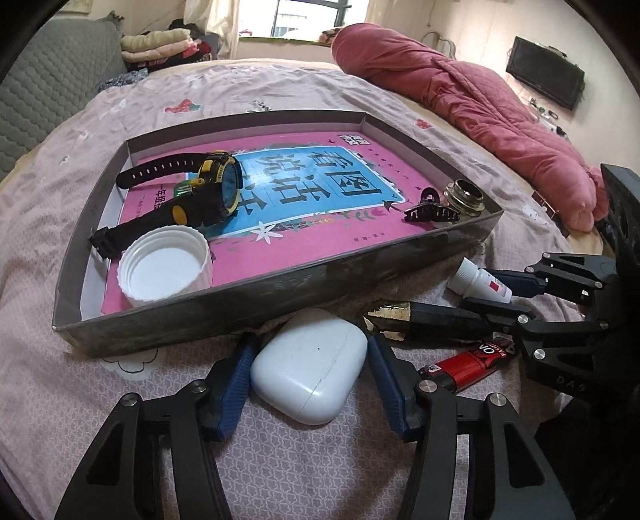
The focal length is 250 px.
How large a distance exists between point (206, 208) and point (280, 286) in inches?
2.72

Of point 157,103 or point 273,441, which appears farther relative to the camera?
point 157,103

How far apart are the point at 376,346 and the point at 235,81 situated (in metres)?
0.643

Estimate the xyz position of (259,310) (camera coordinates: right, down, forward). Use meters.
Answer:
(-0.025, 0.016, 0.105)

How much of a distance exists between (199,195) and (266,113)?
0.181 meters

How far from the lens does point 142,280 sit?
9.8 centimetres

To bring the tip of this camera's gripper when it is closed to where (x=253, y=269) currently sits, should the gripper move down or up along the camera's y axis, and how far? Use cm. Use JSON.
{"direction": "up", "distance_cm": 3.8}

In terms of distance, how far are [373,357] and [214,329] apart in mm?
72

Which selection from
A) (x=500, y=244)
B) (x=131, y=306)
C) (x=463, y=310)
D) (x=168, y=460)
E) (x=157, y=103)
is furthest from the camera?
(x=157, y=103)

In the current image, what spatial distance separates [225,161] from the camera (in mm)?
124

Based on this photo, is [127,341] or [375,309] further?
[375,309]

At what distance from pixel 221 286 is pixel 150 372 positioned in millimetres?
55

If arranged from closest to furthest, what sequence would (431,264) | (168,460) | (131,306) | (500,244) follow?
(168,460), (131,306), (431,264), (500,244)

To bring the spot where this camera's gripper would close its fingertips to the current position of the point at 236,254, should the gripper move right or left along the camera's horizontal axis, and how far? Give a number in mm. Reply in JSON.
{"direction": "left", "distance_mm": 44}

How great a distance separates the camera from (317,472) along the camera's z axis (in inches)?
3.09

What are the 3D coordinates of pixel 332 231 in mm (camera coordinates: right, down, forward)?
(11, -27, 155)

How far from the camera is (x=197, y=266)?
0.357 feet

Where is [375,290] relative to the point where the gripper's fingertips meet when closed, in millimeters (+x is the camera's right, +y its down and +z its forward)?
(35, -25, 10)

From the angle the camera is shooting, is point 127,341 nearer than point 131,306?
Yes

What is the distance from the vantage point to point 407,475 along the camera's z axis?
0.254 ft

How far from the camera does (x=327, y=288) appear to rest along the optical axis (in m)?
0.116

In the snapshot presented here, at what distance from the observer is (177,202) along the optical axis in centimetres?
11.3

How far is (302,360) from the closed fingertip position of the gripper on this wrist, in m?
0.031

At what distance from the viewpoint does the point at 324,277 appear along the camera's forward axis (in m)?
0.107

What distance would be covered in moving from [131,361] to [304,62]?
1.719 metres

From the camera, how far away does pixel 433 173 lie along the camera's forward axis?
220 mm

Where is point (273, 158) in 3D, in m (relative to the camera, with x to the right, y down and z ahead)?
(-0.039, -0.108, 0.210)
